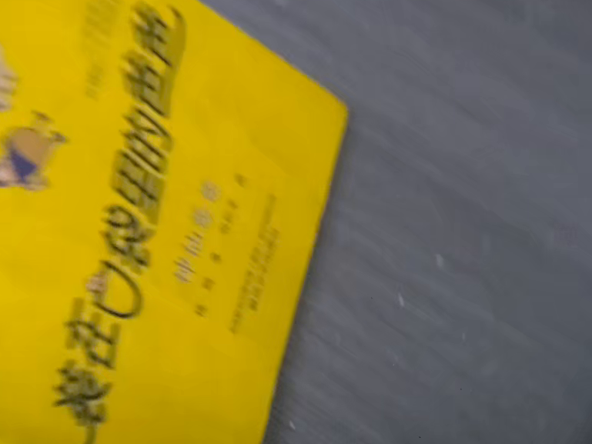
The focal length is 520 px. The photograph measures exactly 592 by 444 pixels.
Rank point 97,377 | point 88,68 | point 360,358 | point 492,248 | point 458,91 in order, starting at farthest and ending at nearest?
point 458,91 → point 492,248 → point 360,358 → point 88,68 → point 97,377

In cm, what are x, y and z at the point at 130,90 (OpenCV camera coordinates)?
(-5.0, -3.8, 15.6)

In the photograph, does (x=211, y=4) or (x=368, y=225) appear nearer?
(x=368, y=225)

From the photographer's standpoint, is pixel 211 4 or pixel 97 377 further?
pixel 211 4

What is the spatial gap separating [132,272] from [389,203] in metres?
0.103

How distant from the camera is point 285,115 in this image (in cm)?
19.3

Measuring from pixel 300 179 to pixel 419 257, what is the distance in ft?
0.163

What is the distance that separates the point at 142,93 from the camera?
159 mm

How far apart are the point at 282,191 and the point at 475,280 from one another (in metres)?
0.073

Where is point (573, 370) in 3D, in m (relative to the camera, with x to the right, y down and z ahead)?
(0.085, 0.047, 0.201)

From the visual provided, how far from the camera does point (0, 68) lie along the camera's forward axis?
5.14 inches

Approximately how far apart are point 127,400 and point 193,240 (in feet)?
0.164

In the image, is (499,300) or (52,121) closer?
(52,121)

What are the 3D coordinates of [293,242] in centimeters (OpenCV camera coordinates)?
(-0.2, 0.7, 18.2)

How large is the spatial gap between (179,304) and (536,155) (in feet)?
0.474

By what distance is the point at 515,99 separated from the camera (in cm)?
23.4

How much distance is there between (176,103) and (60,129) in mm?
41

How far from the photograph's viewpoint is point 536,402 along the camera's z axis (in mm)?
194

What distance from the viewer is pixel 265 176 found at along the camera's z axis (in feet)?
0.593

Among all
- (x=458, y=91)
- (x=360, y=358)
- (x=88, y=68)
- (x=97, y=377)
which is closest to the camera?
(x=97, y=377)

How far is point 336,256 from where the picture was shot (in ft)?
0.649

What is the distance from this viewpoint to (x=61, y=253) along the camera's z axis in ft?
0.422

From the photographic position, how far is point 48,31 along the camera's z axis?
0.143 m
